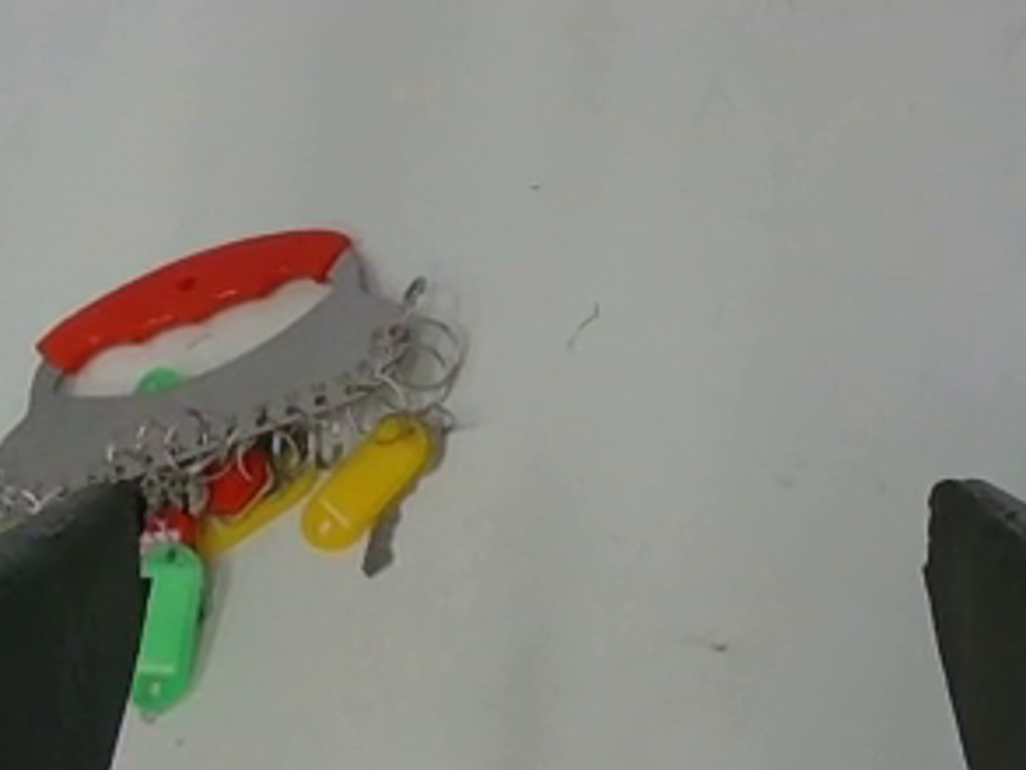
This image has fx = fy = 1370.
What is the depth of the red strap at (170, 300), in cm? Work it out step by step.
Real size ≈ 11.5 cm
Opposite edges: (39, 349), (344, 236)
Size in the image = √((344 − 39)² + (349 − 236)²) = 325 px
Distance from the camera = focal length × real size ÷ size in the image = 1370 × 11.5 ÷ 325 = 48.5 cm
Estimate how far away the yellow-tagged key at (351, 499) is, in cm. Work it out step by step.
Real size ≈ 4.8 cm
Opposite edges: (310, 541), (424, 427)
Size in the image = √((424 − 310)² + (541 − 427)²) = 161 px
Distance from the camera = focal length × real size ÷ size in the image = 1370 × 4.8 ÷ 161 = 40.8 cm
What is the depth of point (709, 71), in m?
0.455
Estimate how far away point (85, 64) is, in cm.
54.7
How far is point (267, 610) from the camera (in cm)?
40.5
